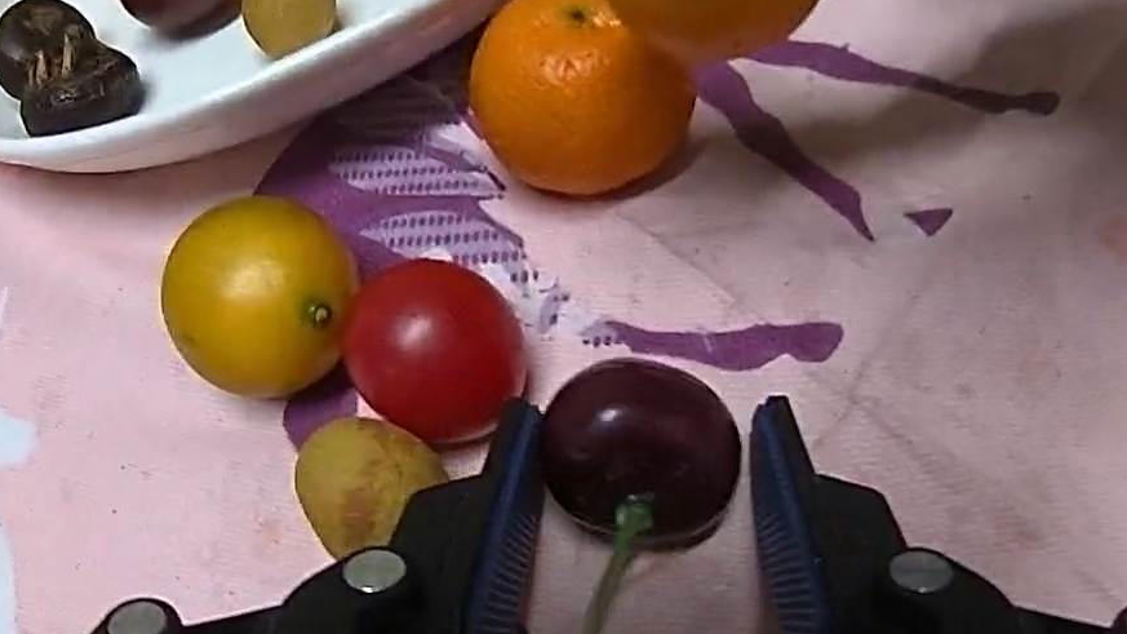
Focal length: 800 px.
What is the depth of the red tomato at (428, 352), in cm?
13.0
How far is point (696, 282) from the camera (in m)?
0.150
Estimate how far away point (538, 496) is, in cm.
11.5
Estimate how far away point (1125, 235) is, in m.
0.143
